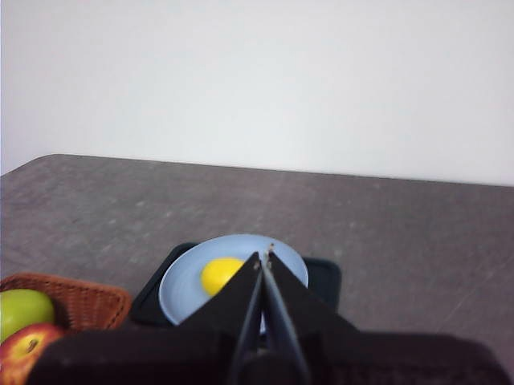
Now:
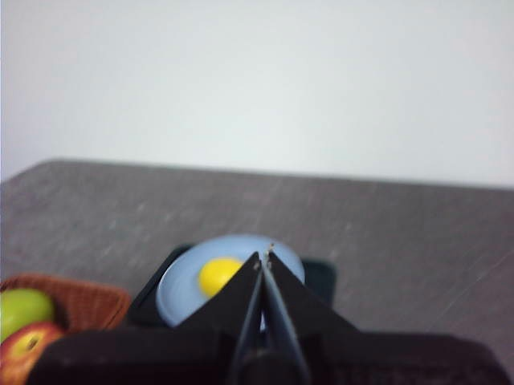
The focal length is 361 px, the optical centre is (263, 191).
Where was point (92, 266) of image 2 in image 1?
[92, 265]
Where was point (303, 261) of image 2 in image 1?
[306, 260]
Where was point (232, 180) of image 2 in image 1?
[233, 177]
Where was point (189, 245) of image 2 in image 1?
[190, 244]
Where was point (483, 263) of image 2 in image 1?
[489, 263]
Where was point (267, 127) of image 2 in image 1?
[269, 124]
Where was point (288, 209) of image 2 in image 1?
[291, 207]
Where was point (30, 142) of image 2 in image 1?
[28, 137]
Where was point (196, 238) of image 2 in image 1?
[197, 237]
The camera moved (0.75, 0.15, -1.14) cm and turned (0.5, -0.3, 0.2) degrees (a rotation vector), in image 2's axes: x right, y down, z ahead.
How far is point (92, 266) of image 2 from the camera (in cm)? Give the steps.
Match in image 1: (92, 265)
Lens distortion: small
With the camera's turn undone = (92, 265) rotated by (-0.5, 0.3, -0.2) degrees = (94, 269)
Shift in y = 269 - 266 = 3 px, too small to triangulate
Depth ≈ 59.2 cm
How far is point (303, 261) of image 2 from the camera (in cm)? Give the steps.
Match in image 1: (306, 260)
Lens distortion: small
With the camera's turn undone = (306, 260) rotated by (-0.5, 0.3, -0.2) degrees = (308, 263)
Shift in x = 308 - 303 = 5 px, too small to triangulate
Depth ≈ 56.4 cm
